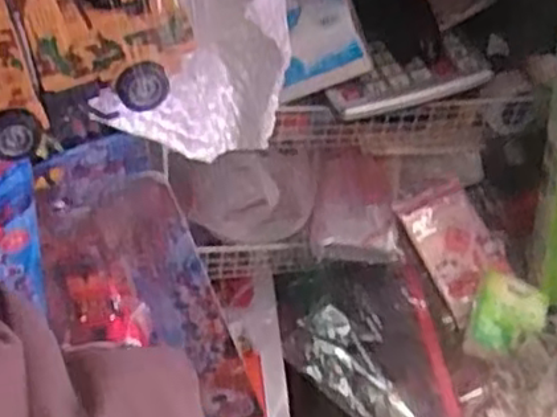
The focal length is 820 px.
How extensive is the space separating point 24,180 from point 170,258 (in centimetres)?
11.2

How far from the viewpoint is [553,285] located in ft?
2.203

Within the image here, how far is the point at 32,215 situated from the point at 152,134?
0.305ft

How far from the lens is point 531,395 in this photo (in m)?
0.613

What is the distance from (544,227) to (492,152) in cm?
9.4

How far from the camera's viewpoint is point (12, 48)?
41.1 centimetres

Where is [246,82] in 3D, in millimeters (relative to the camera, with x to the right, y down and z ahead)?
(-22, -87, 565)

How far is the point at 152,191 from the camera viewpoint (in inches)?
20.27

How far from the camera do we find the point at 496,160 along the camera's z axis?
739mm

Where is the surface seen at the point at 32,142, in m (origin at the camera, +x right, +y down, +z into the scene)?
(-0.134, -0.036, 0.443)

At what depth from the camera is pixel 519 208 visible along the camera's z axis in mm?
753

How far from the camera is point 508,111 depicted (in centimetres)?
70.8

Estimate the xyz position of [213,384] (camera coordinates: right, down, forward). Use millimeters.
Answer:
(-51, 136, 654)

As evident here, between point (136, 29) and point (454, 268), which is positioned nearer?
point (136, 29)

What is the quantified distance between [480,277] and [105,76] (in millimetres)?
382

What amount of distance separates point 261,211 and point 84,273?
19.6 cm

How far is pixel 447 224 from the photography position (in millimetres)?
710

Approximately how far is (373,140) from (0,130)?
0.362 meters

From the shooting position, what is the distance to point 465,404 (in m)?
0.633
